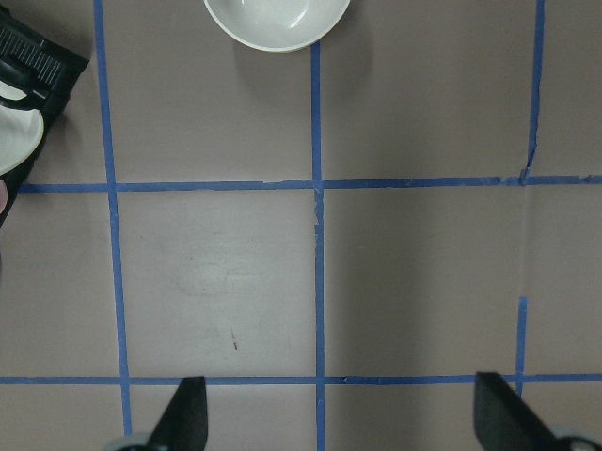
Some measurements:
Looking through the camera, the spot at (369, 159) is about 0.495 m away.
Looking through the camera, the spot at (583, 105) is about 0.481 m away.
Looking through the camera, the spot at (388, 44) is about 0.477 m away.
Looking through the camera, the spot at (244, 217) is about 0.508 m away.
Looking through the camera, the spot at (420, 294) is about 0.515 m away.
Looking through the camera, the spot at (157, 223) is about 0.512 m away.
